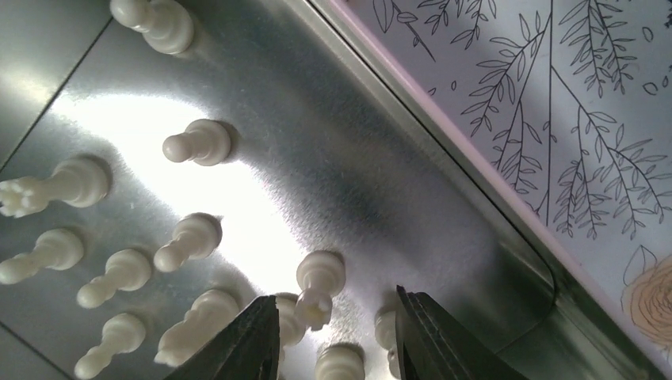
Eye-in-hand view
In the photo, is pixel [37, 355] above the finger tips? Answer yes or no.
no
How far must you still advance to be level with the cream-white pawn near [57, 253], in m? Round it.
roughly 0.03 m
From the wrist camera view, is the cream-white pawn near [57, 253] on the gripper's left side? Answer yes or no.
yes
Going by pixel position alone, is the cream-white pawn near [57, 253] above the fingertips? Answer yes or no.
yes
